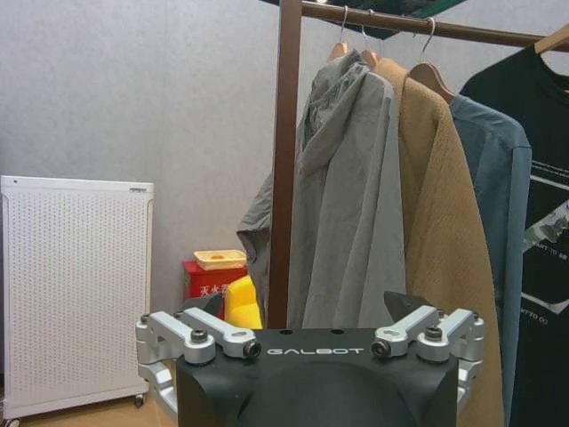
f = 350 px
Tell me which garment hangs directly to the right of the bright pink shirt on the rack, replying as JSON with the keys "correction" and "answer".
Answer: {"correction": "There is no bright pink shirt on the rack; the leftmost garment is grey.", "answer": "A tan garment hangs directly to the right of the grey one."}
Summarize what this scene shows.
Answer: Several garments hang from a brown clothes rack in front of a plain grey wall, with a white panel standing on the left. A red box and a yellow object sit on the far side of the rack. A black and silver gripper is visible at the bottom of the view.
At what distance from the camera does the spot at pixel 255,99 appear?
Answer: 2.18 metres
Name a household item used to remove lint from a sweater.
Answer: A lint roller
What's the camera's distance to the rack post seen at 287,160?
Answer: 0.56 metres
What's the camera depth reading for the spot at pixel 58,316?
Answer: 1.51 metres
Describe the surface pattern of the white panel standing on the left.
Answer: Rows of small dots or holes
